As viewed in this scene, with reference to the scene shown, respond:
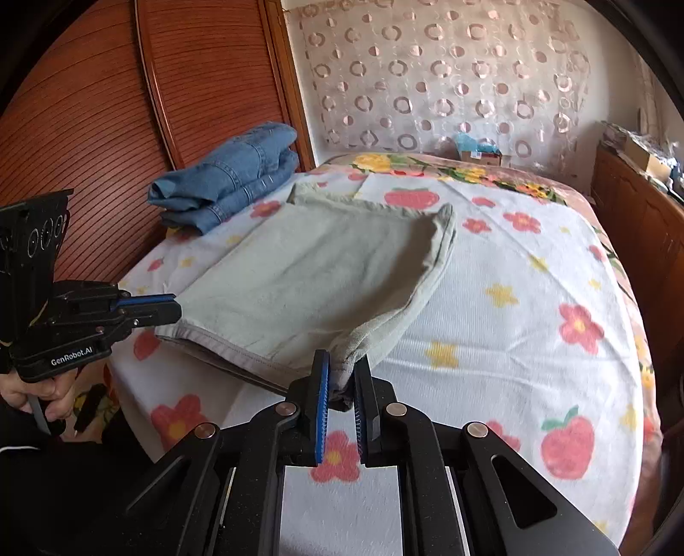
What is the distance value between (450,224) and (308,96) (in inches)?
87.87

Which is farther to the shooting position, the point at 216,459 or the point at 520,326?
the point at 520,326

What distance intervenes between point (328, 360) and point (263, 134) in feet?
1.526

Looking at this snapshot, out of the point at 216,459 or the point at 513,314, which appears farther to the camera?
the point at 513,314

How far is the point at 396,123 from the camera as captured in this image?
5.560ft

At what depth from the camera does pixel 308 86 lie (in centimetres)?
171.8

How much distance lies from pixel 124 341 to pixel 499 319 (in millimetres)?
375

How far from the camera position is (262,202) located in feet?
1.352

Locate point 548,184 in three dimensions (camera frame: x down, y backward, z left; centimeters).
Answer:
(-54.6, -94.8, -104.2)

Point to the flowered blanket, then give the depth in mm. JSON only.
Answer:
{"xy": [512, 300], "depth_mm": 202}

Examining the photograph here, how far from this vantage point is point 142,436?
0.518 feet

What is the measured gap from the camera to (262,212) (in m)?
0.387

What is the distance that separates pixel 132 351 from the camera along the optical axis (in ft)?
0.713

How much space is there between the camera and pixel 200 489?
47 millimetres

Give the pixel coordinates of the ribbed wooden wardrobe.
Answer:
[85, 107]

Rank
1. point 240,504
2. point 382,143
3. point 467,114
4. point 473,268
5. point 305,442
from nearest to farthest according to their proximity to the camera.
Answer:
point 240,504
point 305,442
point 473,268
point 467,114
point 382,143

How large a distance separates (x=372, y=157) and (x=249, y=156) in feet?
3.539

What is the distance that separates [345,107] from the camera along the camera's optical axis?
5.770 ft

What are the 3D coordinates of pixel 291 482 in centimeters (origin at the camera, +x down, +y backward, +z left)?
(12.0, -14.0, 3.0)
